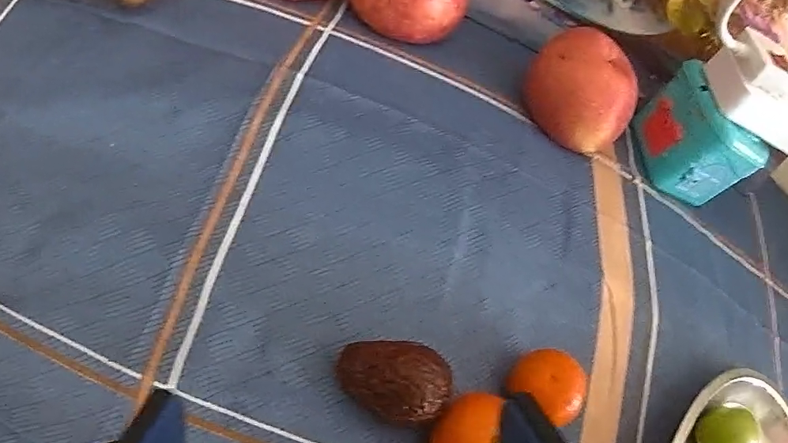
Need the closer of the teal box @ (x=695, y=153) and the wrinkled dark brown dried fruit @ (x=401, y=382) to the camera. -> The wrinkled dark brown dried fruit
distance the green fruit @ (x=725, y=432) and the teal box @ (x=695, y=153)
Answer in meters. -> Approx. 0.183 m
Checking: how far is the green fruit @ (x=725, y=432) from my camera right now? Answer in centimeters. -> Approx. 20.1 cm
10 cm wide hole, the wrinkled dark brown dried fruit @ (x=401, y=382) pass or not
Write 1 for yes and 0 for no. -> 1
